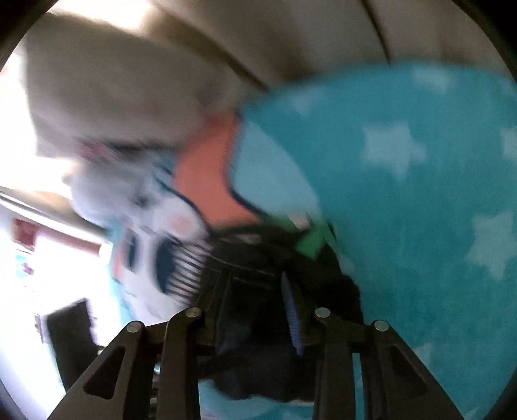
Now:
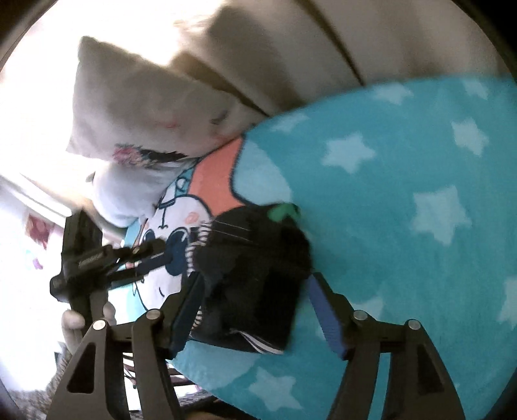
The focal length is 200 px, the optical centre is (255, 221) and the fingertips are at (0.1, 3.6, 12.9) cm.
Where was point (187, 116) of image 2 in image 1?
[166, 92]
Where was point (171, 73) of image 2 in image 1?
[147, 40]
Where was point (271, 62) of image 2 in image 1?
[279, 20]
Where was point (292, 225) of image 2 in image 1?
[330, 258]
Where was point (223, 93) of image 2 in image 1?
[209, 59]
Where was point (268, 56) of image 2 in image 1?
[276, 13]
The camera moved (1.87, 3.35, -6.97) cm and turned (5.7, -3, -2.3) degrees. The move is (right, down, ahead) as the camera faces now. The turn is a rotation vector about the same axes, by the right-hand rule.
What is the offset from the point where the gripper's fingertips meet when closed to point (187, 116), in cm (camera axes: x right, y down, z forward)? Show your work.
Match in image 1: (166, 92)
Lens distortion: too large to triangulate
Depth by eye ≈ 25.4 cm
Right of the camera ≈ -10.0 cm
Down from the camera ≈ -15.5 cm
From the fingertips = (right, down, depth) − fingertips = (-10.0, -15.5, 25.4) − (0.1, 3.6, 12.9) = (-10.1, -19.1, 12.5) cm
Between the fingers? no
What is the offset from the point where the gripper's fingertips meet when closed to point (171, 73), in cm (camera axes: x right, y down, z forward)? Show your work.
Match in image 1: (147, 40)
Lens distortion: too large to triangulate
Depth by eye ≈ 18.5 cm
Right of the camera ≈ -10.7 cm
Down from the camera ≈ -18.9 cm
From the fingertips = (right, down, depth) − fingertips = (-10.7, -18.9, 18.5) − (0.1, 3.6, 12.9) = (-10.8, -22.5, 5.6) cm
Between the fingers? no
